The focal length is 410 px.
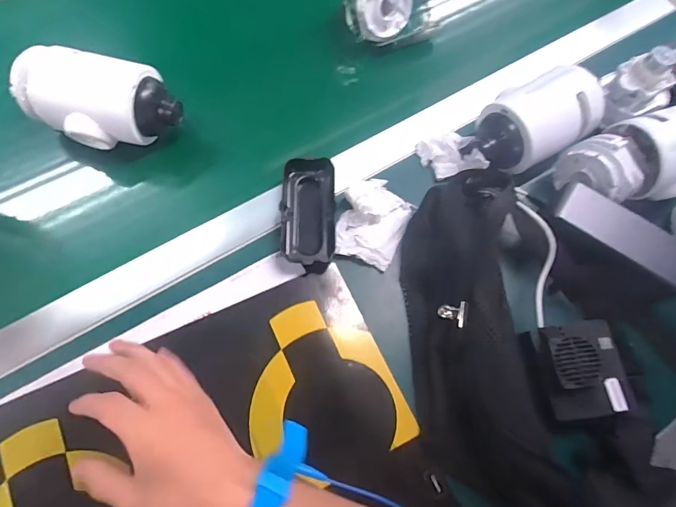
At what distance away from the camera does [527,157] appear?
390 millimetres

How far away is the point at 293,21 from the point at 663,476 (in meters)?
0.980

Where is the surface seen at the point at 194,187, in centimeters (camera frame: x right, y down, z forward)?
(-21.6, -10.0, 62.4)

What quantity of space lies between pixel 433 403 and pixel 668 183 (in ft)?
0.966

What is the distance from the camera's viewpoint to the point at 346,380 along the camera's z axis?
36.6 cm

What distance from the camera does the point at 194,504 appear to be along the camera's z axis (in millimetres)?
268

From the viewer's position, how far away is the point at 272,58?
2.025ft

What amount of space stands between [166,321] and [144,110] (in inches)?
7.94

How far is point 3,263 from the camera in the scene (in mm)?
467

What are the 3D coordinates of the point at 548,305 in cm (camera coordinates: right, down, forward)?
(20.2, 5.0, 39.8)

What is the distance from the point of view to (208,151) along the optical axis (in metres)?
0.629

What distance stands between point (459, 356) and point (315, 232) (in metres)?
0.175

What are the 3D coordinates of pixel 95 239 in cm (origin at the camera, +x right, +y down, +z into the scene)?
(-31.1, -1.8, 53.1)

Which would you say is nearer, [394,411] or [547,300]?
[394,411]

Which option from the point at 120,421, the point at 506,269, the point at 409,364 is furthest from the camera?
the point at 506,269

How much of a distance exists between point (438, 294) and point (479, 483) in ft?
0.494

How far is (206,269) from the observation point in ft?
1.283

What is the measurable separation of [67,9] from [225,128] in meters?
0.230

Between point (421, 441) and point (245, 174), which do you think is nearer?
point (421, 441)

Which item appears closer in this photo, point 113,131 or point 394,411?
point 394,411

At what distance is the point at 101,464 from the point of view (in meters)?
0.283

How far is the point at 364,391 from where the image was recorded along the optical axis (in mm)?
362

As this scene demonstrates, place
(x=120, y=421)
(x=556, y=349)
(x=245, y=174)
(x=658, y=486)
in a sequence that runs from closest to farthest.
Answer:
(x=120, y=421)
(x=556, y=349)
(x=245, y=174)
(x=658, y=486)
